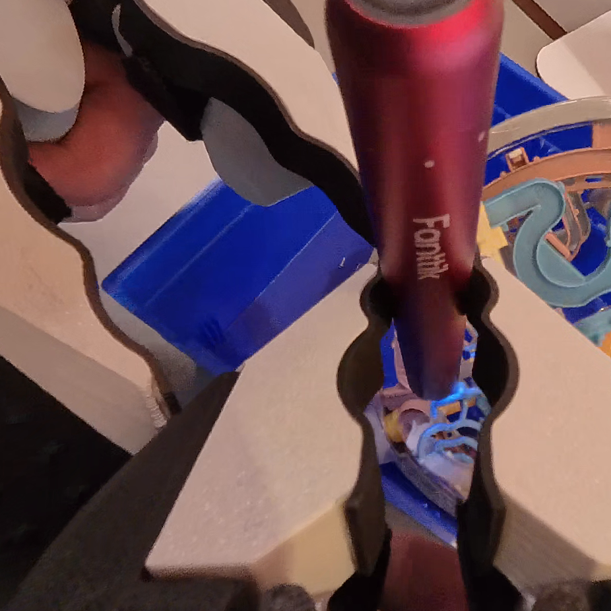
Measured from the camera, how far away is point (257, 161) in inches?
6.39

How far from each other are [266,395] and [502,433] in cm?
3.9

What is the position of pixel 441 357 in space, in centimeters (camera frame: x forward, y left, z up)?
(13.9, -3.8, -1.4)

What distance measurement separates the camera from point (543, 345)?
0.301 ft

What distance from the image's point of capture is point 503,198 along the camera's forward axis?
0.19 meters

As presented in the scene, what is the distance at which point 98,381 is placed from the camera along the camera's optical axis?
106 millimetres

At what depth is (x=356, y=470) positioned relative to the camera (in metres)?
0.07

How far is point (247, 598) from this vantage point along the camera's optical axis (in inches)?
2.54

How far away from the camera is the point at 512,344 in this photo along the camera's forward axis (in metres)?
0.09

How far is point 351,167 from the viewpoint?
0.431 ft

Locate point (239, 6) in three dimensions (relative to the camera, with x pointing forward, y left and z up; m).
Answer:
(0.135, 0.013, 0.071)

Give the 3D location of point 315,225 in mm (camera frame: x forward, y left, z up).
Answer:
(320, -10, 46)

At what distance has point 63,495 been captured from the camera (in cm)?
25.6
